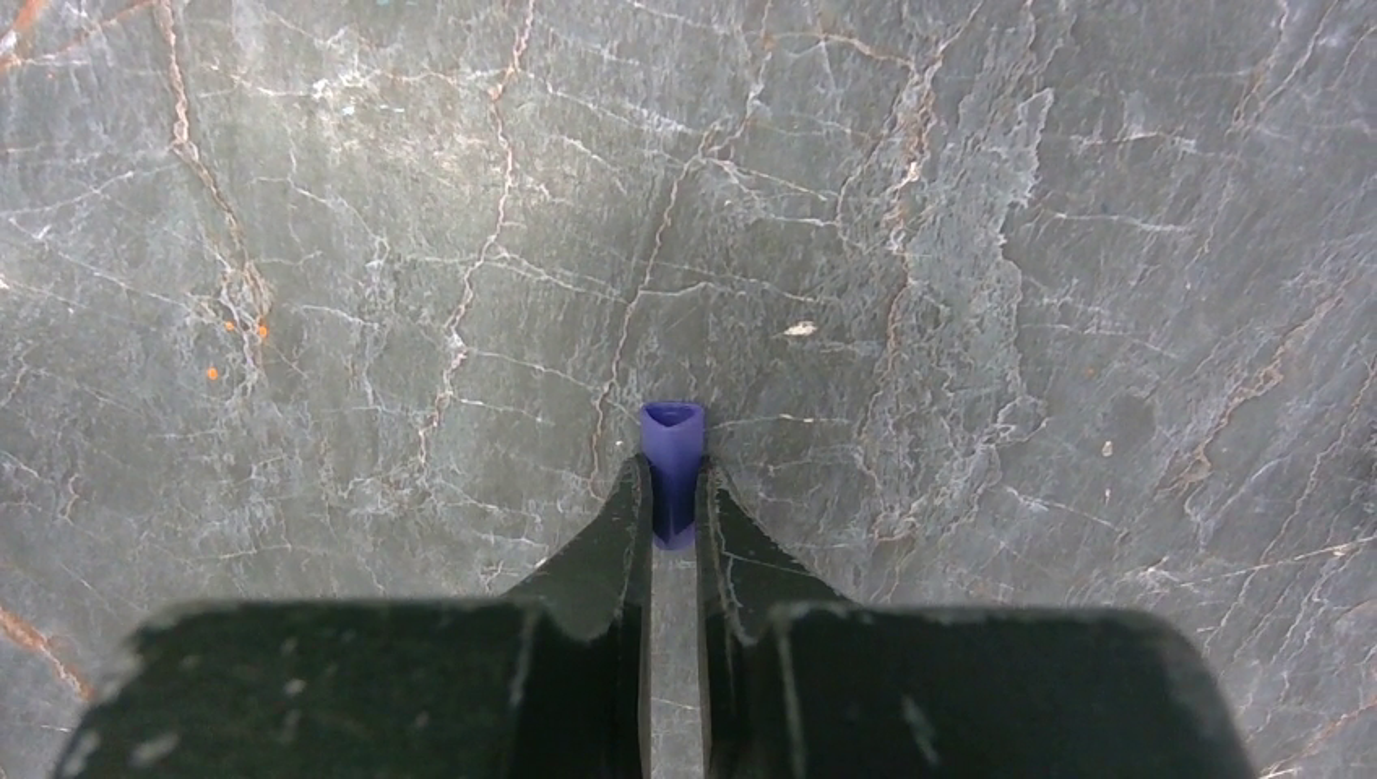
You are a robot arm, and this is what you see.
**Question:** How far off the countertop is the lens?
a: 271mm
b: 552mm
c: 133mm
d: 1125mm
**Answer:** c

